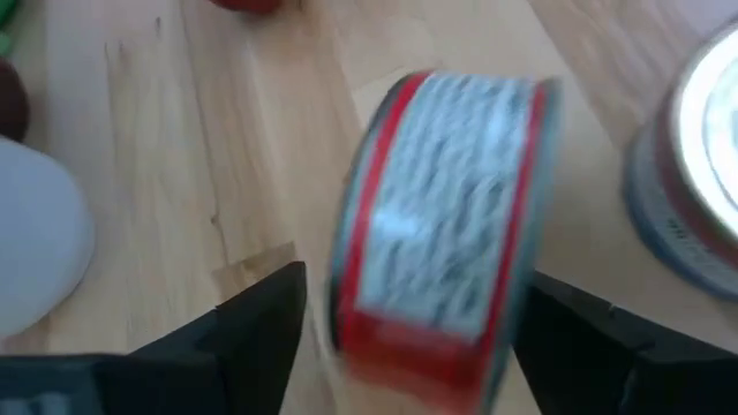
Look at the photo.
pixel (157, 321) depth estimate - 164 mm
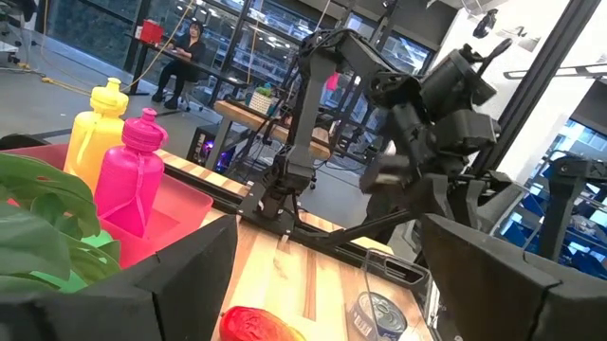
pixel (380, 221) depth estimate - 650 mm
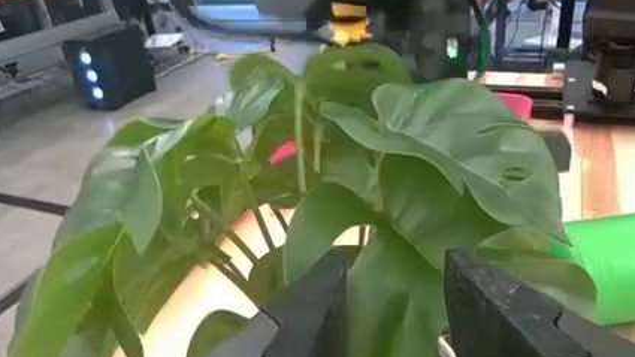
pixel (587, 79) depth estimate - 653 mm
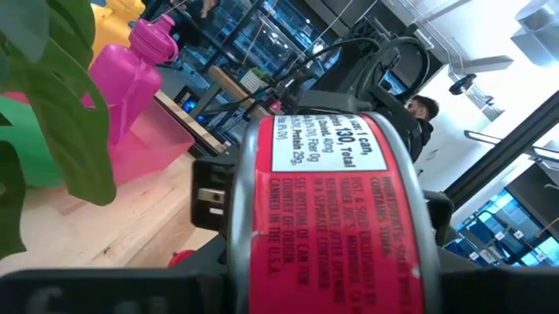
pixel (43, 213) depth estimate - 263 mm
